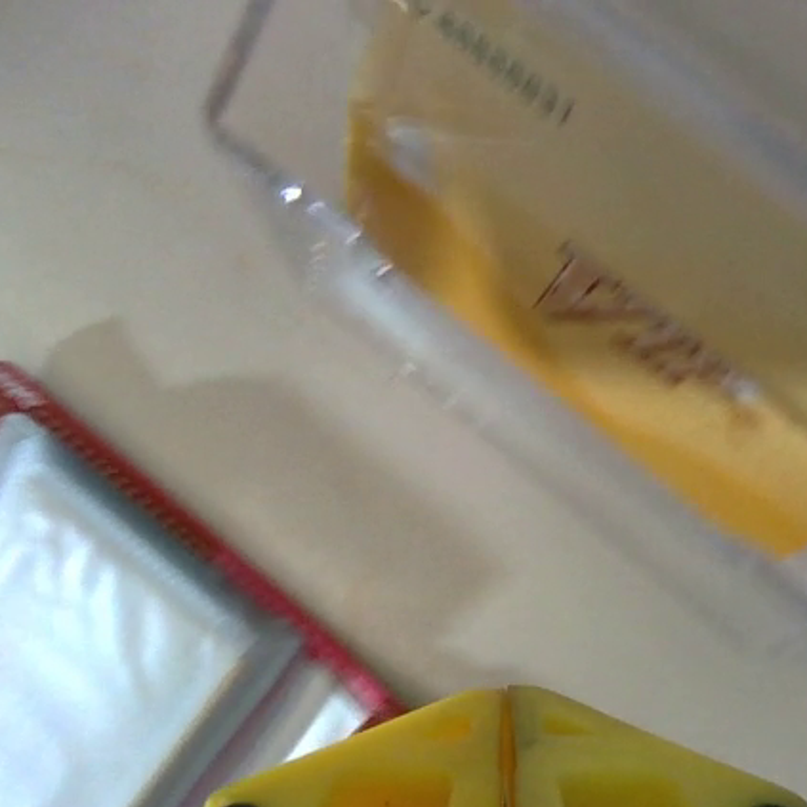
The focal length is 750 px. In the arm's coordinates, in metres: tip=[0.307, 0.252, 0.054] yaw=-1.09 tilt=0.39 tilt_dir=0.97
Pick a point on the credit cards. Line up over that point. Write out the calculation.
Credit cards: pixel (653, 325)
Going straight down, the gripper lands at: (546, 623)
Offset right in the image ~ 0.016 m
Offset up in the image ~ 0.049 m
Image right, in the arm's axes = (cos(yaw), sin(yaw)) = (cos(-1.09), sin(-1.09)) = (0.462, -0.887)
Image up, in the arm's axes = (-sin(yaw), cos(yaw)) = (0.887, 0.462)
Move = offset right * image right + offset up * image up = 0.016 * (0.462, -0.887) + 0.049 * (0.887, 0.462) = (0.051, 0.008) m
Target = tip + move = (0.307, 0.252) + (0.051, 0.008) = (0.358, 0.260) m
Length of the move = sqrt(0.051**2 + 0.008**2) = 0.052 m
Lined up before the move (within 0.02 m)? 0.052 >= 0.02, so no
